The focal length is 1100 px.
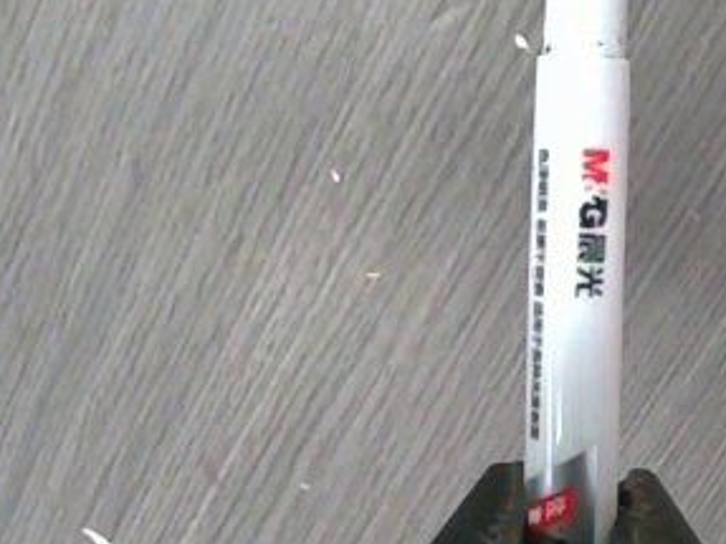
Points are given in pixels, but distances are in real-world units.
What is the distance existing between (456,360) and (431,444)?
0.074 ft

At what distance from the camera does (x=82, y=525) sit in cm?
28.3

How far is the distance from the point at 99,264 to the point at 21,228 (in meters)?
0.018

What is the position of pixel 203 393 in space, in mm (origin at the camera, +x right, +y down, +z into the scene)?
(-36, 29, 267)

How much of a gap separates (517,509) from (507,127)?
0.129m

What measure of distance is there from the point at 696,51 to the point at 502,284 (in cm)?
6.6

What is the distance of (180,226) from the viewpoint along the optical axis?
256 millimetres

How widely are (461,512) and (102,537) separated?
0.180 meters

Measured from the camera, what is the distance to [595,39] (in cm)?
10.8

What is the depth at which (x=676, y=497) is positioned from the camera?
25.5cm

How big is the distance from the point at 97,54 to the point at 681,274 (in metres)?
0.133

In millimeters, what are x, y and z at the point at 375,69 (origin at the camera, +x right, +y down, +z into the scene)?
(4, -42, 239)

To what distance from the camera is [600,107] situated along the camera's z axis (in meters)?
0.109

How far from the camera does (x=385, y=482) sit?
0.266 m

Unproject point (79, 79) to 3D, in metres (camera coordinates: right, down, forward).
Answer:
(-0.057, -0.040, 0.251)

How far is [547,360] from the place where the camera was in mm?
112

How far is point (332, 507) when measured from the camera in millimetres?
271

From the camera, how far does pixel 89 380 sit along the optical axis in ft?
0.889
